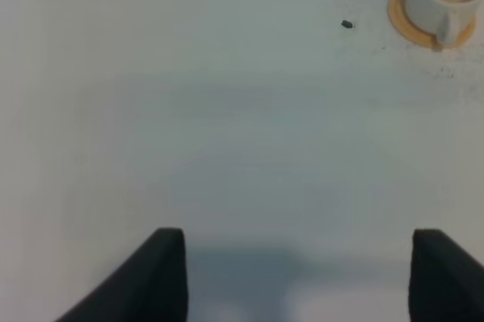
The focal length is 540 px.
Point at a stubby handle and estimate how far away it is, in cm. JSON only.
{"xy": [447, 34], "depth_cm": 42.0}
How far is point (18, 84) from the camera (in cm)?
38.9
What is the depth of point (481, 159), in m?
0.389
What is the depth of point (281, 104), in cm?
40.0
